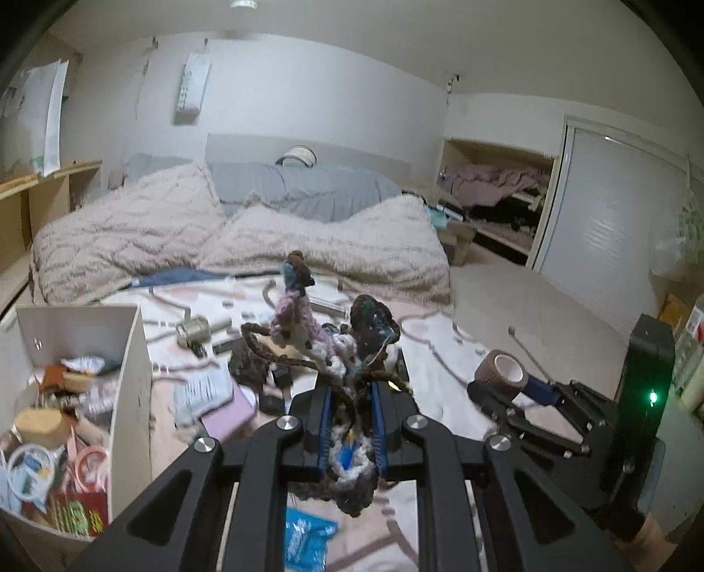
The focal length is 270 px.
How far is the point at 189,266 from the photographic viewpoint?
1.966ft

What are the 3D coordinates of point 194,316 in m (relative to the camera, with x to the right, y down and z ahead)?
(-0.298, 0.028, 0.462)

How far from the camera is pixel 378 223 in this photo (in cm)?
81.9

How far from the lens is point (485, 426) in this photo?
334mm

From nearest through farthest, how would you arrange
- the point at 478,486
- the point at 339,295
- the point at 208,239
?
the point at 478,486
the point at 339,295
the point at 208,239

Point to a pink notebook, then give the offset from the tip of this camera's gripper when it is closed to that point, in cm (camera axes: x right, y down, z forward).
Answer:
(231, 412), offset (-13.6, 9.3, 14.3)

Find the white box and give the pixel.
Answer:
(128, 387)

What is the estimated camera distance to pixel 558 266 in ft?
3.217

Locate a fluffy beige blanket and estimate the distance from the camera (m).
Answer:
(335,251), 0.677 m

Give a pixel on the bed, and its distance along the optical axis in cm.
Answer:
[445, 365], 46.0 cm

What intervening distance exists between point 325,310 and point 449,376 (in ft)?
0.914

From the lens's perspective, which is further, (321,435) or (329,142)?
(329,142)

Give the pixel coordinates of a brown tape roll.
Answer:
[502,374]

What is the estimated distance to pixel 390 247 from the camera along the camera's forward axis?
0.703 metres

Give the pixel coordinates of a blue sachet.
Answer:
(306, 544)

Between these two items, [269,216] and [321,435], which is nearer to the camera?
[321,435]

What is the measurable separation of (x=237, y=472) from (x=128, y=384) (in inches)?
9.20

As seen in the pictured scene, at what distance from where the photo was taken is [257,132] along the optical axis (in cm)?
104.8

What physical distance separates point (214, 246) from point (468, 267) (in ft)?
3.126

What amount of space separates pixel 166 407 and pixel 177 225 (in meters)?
0.555

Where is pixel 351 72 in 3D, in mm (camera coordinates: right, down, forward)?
(13, -1201, 1040)

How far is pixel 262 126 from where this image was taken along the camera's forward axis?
1.042 m

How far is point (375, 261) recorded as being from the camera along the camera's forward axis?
66.4cm
